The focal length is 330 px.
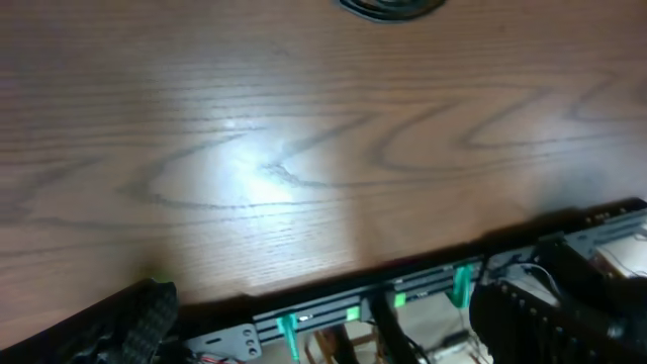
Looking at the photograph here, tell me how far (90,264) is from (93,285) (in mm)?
27

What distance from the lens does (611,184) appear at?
46.0 centimetres

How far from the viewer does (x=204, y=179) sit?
27.4 centimetres

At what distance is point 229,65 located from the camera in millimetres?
233

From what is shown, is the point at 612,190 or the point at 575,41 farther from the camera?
the point at 612,190

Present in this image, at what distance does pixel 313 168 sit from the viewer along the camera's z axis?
0.982 ft

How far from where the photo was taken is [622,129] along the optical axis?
1.318ft

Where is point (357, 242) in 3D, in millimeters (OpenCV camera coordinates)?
(35, 67, 369)

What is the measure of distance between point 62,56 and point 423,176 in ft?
1.017

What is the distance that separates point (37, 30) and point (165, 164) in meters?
0.109

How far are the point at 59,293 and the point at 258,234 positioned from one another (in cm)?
18.2

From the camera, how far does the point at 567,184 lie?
429mm

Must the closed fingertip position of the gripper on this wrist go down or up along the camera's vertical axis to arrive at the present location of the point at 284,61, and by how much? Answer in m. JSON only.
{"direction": "up", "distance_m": 0.123}

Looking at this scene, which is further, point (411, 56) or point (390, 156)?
point (390, 156)

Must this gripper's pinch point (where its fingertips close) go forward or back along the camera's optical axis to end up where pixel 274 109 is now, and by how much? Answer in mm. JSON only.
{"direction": "forward", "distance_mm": 164}

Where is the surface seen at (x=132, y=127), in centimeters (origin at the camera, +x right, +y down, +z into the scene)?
(-14.0, -4.0, 23.6)

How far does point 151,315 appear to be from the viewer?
0.080m

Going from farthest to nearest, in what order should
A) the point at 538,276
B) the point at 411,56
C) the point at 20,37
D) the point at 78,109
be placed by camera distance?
the point at 538,276 > the point at 411,56 > the point at 78,109 > the point at 20,37

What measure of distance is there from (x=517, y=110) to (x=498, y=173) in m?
0.077

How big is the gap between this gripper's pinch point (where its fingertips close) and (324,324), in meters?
0.338

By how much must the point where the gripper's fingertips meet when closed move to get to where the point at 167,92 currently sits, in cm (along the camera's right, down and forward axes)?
(-11.1, -9.7, 13.5)

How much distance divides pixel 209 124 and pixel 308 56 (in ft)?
0.300

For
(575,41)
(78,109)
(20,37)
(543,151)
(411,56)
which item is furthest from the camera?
(543,151)

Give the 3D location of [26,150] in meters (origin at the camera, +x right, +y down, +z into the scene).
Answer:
(-0.206, -0.022, 0.223)

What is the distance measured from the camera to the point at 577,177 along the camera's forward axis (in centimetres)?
42.8

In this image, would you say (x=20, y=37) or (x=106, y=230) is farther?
(x=106, y=230)

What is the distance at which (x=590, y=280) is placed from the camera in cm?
37.7
